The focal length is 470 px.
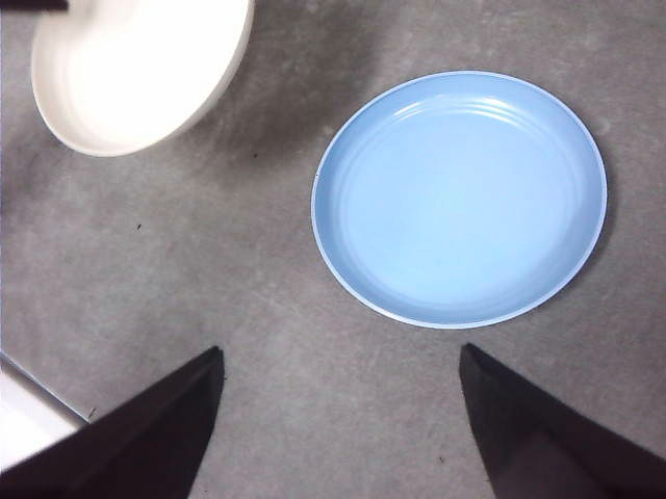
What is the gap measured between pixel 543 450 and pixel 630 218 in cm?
28.7

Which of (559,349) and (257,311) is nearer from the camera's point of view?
(559,349)

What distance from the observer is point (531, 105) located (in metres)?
0.34

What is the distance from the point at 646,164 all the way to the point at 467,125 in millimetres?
125

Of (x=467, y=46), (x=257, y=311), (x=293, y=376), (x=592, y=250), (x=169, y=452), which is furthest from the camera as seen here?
(x=467, y=46)

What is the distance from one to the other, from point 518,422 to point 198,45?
0.34m

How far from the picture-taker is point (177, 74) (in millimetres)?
344

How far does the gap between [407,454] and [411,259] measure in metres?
0.13

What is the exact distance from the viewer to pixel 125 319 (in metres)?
0.39

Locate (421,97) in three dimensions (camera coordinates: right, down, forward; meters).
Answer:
(0.064, -0.119, 0.371)

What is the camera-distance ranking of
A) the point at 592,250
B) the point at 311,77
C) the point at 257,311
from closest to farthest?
1. the point at 592,250
2. the point at 257,311
3. the point at 311,77

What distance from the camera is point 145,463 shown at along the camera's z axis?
3.27 inches

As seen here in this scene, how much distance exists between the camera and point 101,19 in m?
0.37

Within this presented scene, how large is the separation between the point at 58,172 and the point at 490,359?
494 millimetres

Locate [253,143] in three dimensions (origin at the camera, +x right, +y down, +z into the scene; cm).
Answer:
(-7.8, -9.3, 41.9)

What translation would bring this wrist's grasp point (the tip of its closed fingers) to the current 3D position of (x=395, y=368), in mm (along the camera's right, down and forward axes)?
(36, 53, 197)

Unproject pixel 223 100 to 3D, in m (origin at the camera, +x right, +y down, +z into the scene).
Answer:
(-0.112, -0.140, 0.446)

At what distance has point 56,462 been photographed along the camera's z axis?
0.07 meters

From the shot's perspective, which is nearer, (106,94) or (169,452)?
(169,452)

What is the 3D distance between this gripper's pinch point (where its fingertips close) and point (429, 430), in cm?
20.5

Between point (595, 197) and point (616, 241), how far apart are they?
3.6 centimetres

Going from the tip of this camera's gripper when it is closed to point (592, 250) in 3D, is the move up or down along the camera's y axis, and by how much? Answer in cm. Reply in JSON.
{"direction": "up", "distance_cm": 2.9}

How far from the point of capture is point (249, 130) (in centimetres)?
42.5

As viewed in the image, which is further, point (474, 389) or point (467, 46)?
point (467, 46)

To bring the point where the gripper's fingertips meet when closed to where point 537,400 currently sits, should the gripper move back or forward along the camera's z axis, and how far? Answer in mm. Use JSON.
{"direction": "back", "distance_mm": 33}

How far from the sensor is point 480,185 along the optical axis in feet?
1.13

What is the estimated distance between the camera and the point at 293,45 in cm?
45.0
